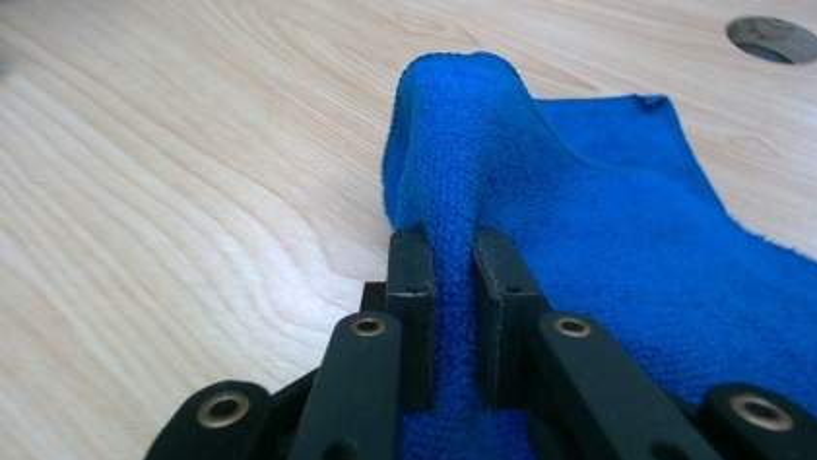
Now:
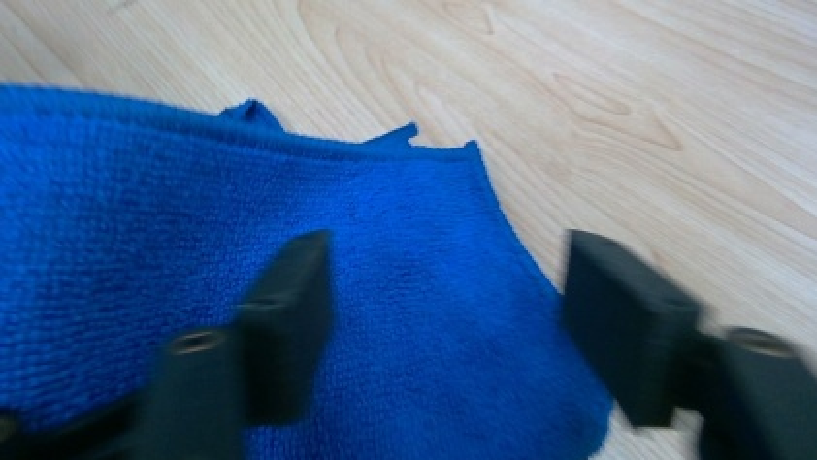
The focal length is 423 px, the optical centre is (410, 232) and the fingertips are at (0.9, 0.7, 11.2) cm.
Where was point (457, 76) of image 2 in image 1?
[321, 18]
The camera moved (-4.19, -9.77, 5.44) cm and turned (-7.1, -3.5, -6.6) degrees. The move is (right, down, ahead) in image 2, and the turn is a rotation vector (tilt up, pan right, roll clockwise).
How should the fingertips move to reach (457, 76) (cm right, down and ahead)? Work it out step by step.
Match in image 1: (321, 18)
Lens distortion: small
With the camera's turn undone = (321, 18) rotated by (7.1, 3.5, 6.6) degrees = (372, -58)
Disparity in y = -58 - 76 = -134 px
Pixels from centre = -58 - 232 = -290 px
Depth = (focal length * move down - pixels from centre * move ahead) / disparity = (423 * (-9.77) - (-290) * 5.44) / (-134) = (-4132.71 - (-1577.6)) / (-134) = -2555.11 / (-134) = 19.1 cm
Right of the camera = (x - centre x) * depth / focal length = (457 - 410) * 19.1 / 423 = 2.1 cm
Down from the camera = (y - centre y) * depth / focal length = (76 - 232) * 19.1 / 423 = -7.0 cm
From the fingertips = (right, down, depth) - fingertips = (2.1, -7.0, 19.1) - (0.9, 0.7, 11.2) = (1.2, -7.7, 7.9) cm
Between the fingers? no
